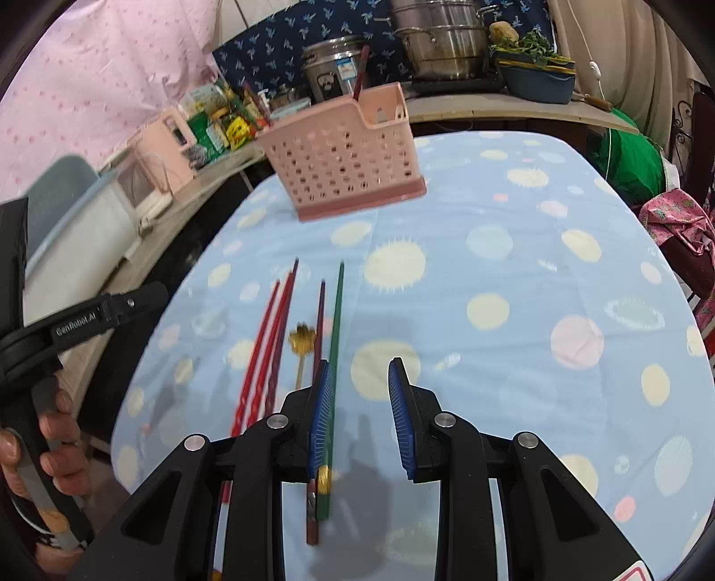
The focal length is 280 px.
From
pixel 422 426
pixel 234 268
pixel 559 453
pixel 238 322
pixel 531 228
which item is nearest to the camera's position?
pixel 422 426

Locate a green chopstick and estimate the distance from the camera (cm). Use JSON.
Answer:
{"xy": [336, 340], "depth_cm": 23.5}

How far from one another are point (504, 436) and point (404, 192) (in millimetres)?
298

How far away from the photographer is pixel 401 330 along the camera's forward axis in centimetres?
22.2

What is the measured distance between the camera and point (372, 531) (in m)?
0.13

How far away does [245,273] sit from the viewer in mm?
348

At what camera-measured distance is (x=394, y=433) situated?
0.560ft

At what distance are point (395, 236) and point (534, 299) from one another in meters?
0.16

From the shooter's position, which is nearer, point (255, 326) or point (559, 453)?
point (559, 453)

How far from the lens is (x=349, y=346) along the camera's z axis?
0.23 meters

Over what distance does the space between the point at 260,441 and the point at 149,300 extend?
0.518 ft

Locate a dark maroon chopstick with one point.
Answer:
(318, 358)

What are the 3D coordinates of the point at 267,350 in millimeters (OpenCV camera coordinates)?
(-87, 47, 250)

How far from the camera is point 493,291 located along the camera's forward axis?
21.4 cm

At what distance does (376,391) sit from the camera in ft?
0.64

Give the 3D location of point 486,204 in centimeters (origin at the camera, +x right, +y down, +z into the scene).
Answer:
(14.9, -11.3, 28.6)

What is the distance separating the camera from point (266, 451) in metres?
0.06

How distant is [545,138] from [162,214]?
0.86m

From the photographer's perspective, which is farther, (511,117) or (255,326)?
(511,117)
